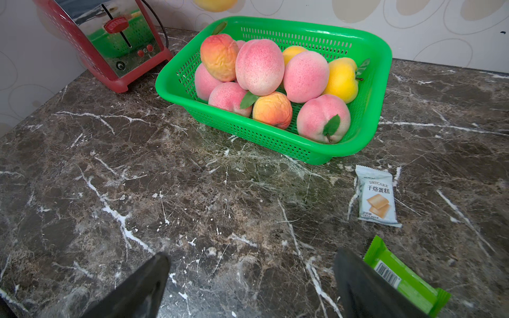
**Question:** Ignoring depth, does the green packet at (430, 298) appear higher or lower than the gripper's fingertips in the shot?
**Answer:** lower

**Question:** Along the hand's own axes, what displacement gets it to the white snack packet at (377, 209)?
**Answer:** 6.9 inches to the right / 3.5 inches down / 5.4 inches forward

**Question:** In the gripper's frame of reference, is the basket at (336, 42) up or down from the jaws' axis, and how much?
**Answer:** 4.7 inches up

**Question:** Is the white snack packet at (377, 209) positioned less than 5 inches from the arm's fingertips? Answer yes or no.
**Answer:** no

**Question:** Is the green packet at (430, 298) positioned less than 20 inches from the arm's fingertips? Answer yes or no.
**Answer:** yes

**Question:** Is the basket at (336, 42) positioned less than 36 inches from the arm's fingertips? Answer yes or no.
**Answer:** yes

